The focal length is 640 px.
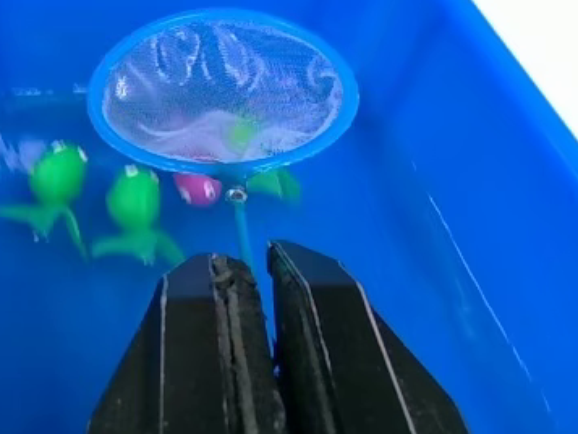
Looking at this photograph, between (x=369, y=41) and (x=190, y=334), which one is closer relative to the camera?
(x=190, y=334)

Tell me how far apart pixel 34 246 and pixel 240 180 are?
76mm

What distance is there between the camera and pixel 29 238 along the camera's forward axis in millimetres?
202

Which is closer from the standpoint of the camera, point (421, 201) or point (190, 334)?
point (190, 334)

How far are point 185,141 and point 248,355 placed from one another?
121mm

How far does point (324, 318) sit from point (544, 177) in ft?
0.492

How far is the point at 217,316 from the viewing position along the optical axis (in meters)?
0.071

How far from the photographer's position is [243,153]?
0.582ft

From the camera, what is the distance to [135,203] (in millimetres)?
206

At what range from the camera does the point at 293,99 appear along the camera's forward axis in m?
0.191

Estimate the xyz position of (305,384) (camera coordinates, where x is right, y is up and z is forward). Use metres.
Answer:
(0.002, -0.017, 0.066)

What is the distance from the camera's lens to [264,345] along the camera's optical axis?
69 mm

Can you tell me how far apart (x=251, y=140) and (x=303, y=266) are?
4.17 inches

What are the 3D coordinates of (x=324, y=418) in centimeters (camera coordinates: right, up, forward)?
(0.3, -1.9, 6.2)

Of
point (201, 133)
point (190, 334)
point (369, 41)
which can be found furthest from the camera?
point (369, 41)

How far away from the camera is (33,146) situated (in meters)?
0.220

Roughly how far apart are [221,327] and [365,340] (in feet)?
0.051

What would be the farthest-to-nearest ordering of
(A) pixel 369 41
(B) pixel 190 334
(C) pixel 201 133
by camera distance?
1. (A) pixel 369 41
2. (C) pixel 201 133
3. (B) pixel 190 334

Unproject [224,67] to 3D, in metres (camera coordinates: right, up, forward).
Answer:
(-0.020, 0.046, 0.194)

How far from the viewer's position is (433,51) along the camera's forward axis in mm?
234

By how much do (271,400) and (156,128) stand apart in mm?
130

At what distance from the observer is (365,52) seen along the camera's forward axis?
0.850 feet
